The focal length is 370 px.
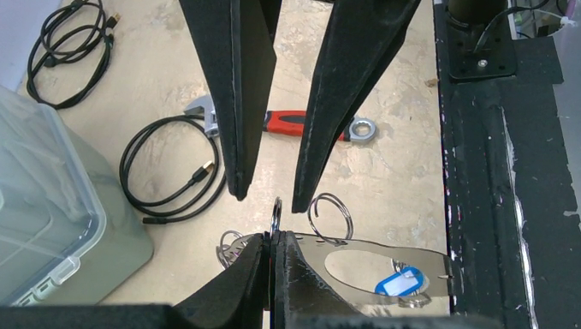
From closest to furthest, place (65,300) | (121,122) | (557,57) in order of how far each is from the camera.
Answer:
(65,300), (557,57), (121,122)

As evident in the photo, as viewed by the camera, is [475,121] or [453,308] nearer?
[453,308]

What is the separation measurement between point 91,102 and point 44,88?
127 mm

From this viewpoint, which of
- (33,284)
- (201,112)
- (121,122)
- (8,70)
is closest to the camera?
(33,284)

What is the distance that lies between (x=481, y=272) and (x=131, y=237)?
354 millimetres

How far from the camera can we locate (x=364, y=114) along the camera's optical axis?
1.460 feet

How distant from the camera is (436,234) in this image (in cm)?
36.2

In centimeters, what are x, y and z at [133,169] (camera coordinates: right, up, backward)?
(-21.6, -0.7, -50.7)

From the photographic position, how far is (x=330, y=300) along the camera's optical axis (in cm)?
8.1

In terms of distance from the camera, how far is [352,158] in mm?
424

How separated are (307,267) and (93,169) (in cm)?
42.2

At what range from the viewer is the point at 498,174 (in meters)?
0.367

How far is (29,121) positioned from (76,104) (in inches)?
9.37

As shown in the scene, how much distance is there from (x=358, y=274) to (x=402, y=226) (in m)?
0.067

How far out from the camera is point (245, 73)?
106mm

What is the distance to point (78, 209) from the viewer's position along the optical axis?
0.338 metres

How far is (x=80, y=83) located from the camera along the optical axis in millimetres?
624

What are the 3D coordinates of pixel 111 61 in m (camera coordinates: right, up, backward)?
(-0.302, 0.174, -0.627)

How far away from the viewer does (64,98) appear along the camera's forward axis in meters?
0.617

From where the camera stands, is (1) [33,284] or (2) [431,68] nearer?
(1) [33,284]

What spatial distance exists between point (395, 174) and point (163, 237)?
0.284 m

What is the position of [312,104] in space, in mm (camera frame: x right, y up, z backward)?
(6, 16, -102)

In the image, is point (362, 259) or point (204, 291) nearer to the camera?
point (204, 291)
